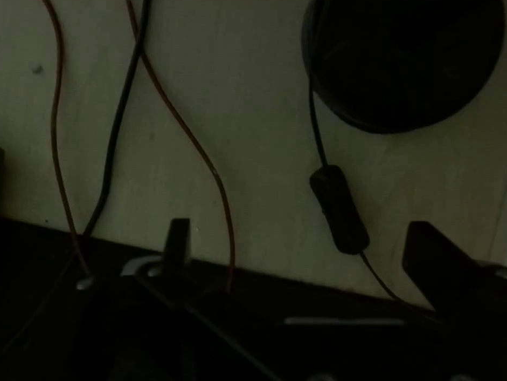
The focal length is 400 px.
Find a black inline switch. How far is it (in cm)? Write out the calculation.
Pixel: (328, 180)
Opposite edges: (322, 168), (358, 253)
Size in pixels = √((358 - 322)² + (253 - 168)²) = 92 px
Physical size ≈ 6.0 cm
Distance from the camera = focal length × physical size / size in pixels = 400 × 6.0 / 92 = 26.1 cm
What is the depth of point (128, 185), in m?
0.262
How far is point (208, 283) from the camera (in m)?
0.271
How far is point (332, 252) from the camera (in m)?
0.271
